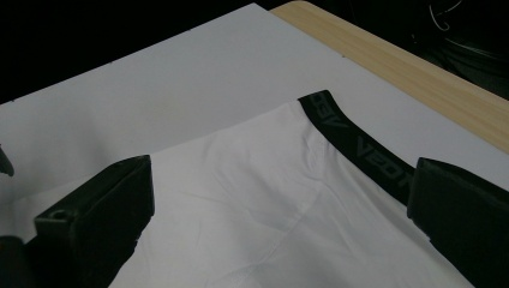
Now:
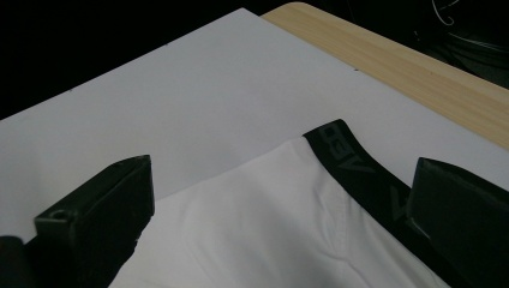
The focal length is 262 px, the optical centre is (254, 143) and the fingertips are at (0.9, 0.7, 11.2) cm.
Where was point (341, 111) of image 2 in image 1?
[328, 85]
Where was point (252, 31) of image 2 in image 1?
[260, 23]
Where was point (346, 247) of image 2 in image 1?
[322, 172]
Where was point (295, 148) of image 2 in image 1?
[291, 108]
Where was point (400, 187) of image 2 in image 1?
[365, 137]
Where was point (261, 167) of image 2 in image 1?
[262, 122]
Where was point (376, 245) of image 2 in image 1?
[344, 172]
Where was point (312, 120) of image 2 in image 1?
[305, 91]
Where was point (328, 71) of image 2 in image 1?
[321, 56]
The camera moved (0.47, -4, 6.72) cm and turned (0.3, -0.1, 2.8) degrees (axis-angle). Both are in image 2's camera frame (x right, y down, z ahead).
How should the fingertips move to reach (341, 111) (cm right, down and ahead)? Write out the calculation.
In image 1: (328, 85)
Lens distortion: small
Corrected for the turn = (328, 85) rotated by (-0.3, 0.1, -2.8) degrees = (326, 83)
Shift in y = 83 - 111 = -28 px
Pixels from centre = 83 - 143 = -60 px
Depth = (focal length × move down - pixels from centre × move ahead) / shift = (262 × (-4) - (-60) × 6.72) / (-28) = (-1048 - (-403.2)) / (-28) = -644.8 / (-28) = 23.0 cm
Right of the camera = (x - centre x) × depth / focal length = (341 - 254) × 23.0 / 262 = 7.6 cm
Down from the camera = (y - centre y) × depth / focal length = (111 - 143) × 23.0 / 262 = -2.8 cm
From the fingertips = (right, down, depth) - fingertips = (7.6, -2.8, 23.0) - (0.9, 0.7, 11.2) = (6.7, -3.5, 11.8) cm
Would closing now pinch that exact spot? no
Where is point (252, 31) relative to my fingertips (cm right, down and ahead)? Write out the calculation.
In image 1: (260, 23)
Lens distortion: small
Corrected for the turn = (260, 23) rotated by (-0.3, 0.1, -2.8) degrees = (255, 24)
Shift in y = 24 - 31 = -7 px, too small to triangulate
Depth by eye ≈ 33.1 cm
Right of the camera ≈ -0.2 cm
Down from the camera ≈ -14.3 cm
From the fingertips = (right, down, depth) - fingertips = (-0.2, -14.3, 33.1) - (0.9, 0.7, 11.2) = (-1.1, -15.0, 21.9) cm
Would closing now pinch that exact spot? no
